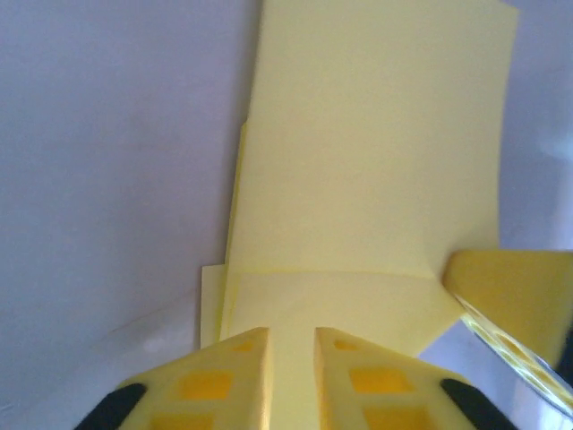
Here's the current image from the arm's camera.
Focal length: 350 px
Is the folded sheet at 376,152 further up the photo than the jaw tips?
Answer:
Yes.
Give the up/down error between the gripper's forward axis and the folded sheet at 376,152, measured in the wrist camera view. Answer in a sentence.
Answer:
Go 3.4cm up.
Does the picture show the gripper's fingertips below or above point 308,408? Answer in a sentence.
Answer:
In the picture, the gripper's fingertips are above point 308,408.
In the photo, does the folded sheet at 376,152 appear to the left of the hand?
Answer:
No.
